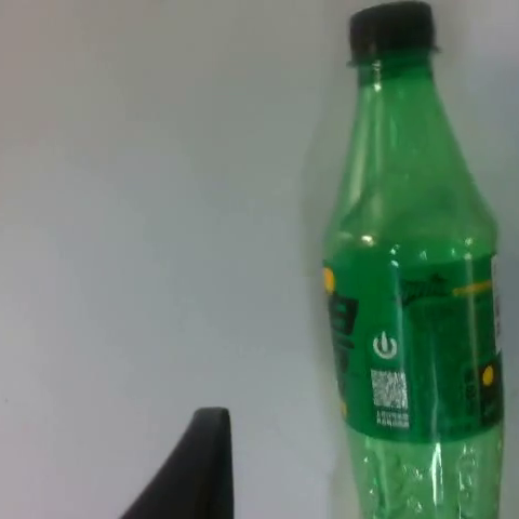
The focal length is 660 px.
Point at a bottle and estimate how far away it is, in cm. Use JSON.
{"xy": [411, 240], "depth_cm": 22.5}
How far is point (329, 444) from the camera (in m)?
0.289
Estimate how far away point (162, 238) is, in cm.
27.5
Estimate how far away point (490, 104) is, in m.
0.271
